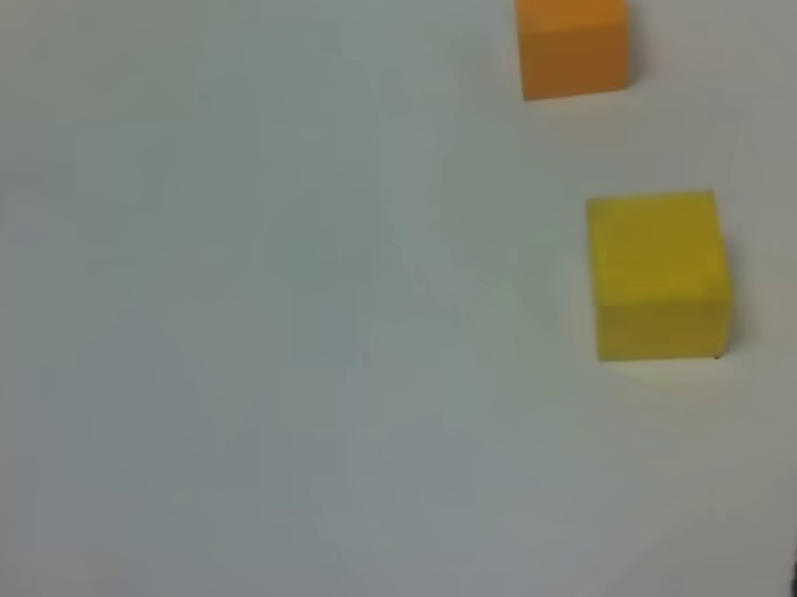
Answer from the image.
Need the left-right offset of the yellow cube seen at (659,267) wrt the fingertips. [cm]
right by 10.4 centimeters
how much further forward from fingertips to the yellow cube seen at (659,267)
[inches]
9.0 inches
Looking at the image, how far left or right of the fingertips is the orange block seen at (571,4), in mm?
right by 93 millimeters
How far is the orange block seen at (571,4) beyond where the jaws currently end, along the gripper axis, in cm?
33.1 centimeters
